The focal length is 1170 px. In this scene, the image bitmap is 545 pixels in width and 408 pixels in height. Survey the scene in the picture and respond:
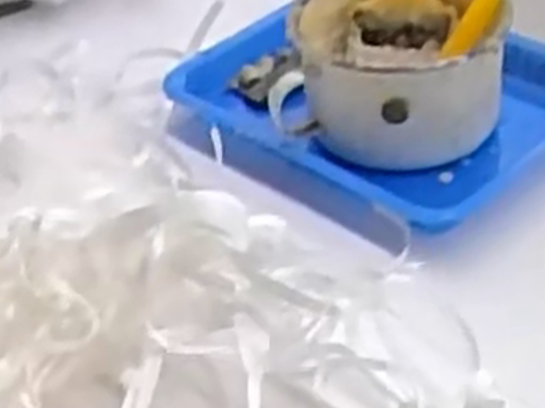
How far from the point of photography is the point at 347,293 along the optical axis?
24.30 inches

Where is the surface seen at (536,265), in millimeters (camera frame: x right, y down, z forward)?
(163, 38, 719)

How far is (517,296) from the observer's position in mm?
723

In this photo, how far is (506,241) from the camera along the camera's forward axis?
0.726m

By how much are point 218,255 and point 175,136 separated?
0.251 m

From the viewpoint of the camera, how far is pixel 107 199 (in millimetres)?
664

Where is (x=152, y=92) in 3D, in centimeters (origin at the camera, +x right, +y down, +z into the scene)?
(-9.5, -8.8, 92.4)

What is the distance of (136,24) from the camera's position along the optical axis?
0.992m

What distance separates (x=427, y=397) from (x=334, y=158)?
0.250m

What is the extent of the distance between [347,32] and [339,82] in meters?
0.088

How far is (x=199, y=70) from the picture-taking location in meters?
0.899

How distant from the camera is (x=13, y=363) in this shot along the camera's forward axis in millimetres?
621

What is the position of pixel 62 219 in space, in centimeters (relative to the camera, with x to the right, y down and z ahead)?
(-11.6, 0.9, 64.8)

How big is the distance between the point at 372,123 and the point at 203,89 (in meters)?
0.175

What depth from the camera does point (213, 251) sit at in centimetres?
65.3

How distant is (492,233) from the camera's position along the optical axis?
731 mm
